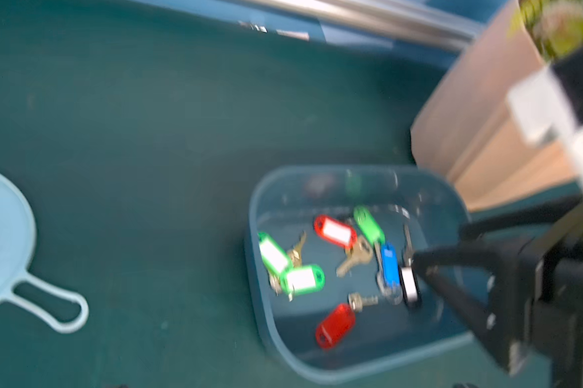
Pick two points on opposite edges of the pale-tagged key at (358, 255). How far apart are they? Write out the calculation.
Actual span ≈ 4.9 cm
Edges: (341, 277), (369, 243)
Apparent span = √((369 − 341)² + (277 − 243)²) = 44 px
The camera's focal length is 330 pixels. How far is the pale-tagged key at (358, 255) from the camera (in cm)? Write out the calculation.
Depth = focal length × actual span ÷ apparent span = 330 × 4.9 ÷ 44 = 36.8 cm
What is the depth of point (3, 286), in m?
0.234
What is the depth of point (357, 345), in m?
0.314
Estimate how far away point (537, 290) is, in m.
0.158
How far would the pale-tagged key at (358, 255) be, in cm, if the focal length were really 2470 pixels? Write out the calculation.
Depth = focal length × actual span ÷ apparent span = 2470 × 4.9 ÷ 44 = 275.1 cm
